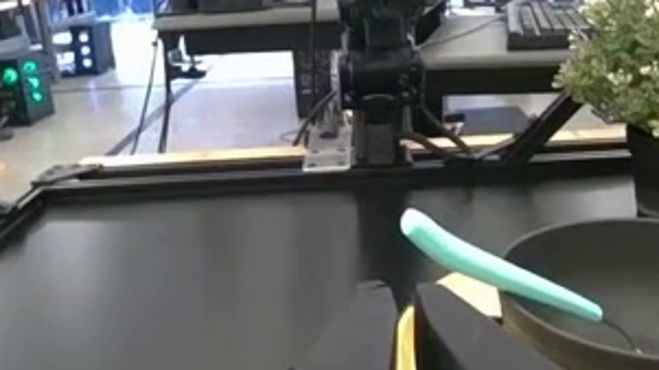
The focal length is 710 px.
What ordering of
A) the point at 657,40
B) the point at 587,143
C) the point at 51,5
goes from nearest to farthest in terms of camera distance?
the point at 657,40 < the point at 587,143 < the point at 51,5

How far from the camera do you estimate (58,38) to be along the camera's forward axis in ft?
17.938

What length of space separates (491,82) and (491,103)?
0.193 ft

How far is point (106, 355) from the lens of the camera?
468mm

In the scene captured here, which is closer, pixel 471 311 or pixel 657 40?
pixel 471 311

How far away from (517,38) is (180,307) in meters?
0.774

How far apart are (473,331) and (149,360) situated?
406mm

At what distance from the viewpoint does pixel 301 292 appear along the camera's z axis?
529 millimetres

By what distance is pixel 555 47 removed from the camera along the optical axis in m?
1.075

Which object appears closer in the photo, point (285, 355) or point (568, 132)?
point (285, 355)

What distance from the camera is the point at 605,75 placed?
545 millimetres

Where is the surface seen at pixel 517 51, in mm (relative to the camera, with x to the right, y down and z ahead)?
(289, -204, 1084)

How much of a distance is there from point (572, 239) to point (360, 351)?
339 mm

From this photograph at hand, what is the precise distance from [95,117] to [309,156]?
4.305 metres

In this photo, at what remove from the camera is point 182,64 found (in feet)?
4.095

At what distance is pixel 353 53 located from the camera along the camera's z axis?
70.8 centimetres

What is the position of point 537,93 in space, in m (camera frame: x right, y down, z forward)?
(0.309, -0.136, 1.049)

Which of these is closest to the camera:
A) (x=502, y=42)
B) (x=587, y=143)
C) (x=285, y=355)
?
(x=285, y=355)

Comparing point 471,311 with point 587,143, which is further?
point 587,143

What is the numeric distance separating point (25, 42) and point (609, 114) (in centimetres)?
506.3

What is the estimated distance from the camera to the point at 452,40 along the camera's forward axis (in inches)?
46.33

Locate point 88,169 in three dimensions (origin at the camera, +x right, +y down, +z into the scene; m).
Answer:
(-0.271, -0.017, 0.802)

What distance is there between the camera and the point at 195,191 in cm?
76.2
